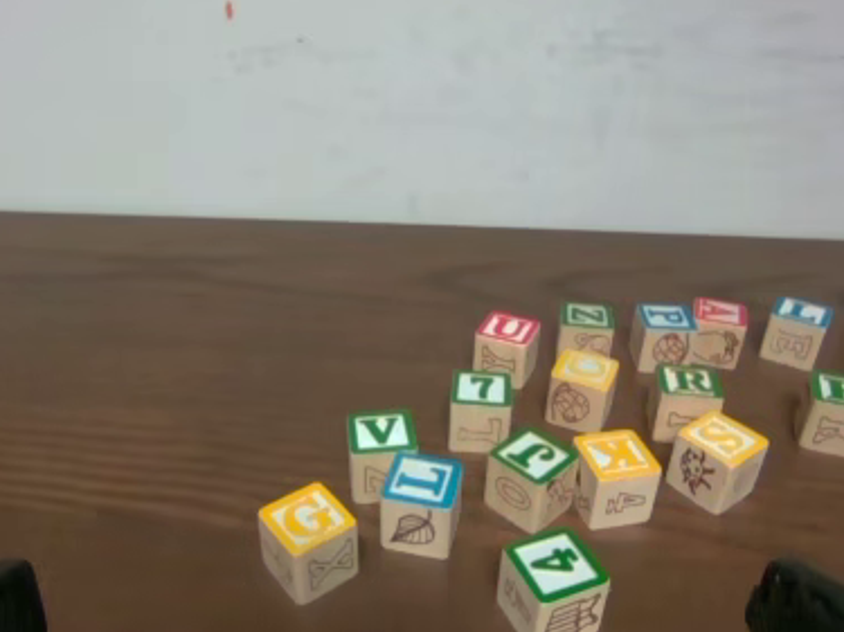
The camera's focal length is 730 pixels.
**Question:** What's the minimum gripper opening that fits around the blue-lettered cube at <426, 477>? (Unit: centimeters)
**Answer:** about 3 centimeters

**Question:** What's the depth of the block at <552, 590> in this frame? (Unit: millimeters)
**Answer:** about 261 millimeters

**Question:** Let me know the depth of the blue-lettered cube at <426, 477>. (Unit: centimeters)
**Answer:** about 31 centimeters

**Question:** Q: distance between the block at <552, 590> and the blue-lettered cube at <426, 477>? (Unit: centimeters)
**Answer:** about 7 centimeters

